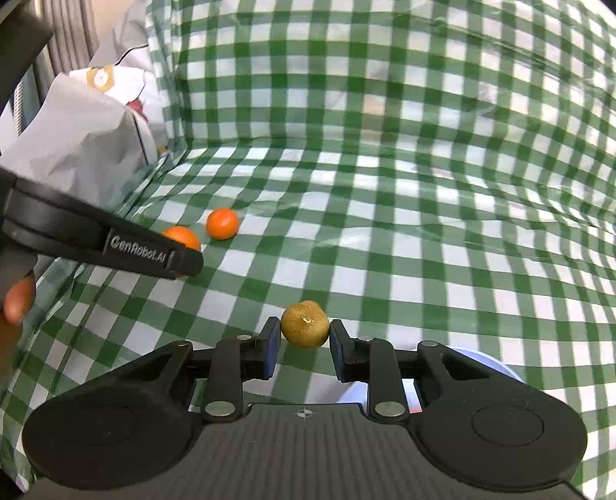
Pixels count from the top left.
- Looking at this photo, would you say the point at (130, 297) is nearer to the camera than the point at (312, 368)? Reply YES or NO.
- NO
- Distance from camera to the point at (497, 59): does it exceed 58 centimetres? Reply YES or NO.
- NO
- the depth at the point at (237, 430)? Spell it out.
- Five centimetres
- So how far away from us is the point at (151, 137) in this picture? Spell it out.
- Forty centimetres
